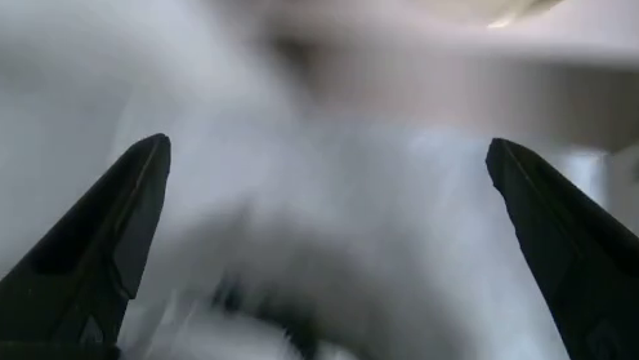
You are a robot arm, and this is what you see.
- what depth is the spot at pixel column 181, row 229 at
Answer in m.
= 0.796
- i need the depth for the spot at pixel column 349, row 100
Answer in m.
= 0.611
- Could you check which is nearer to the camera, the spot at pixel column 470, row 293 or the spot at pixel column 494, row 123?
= spot at pixel column 494, row 123
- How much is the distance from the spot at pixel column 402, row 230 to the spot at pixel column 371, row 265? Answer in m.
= 0.078
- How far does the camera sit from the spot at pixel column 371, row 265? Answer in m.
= 0.714
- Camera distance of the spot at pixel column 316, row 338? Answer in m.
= 0.707
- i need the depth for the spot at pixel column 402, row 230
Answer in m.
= 0.706
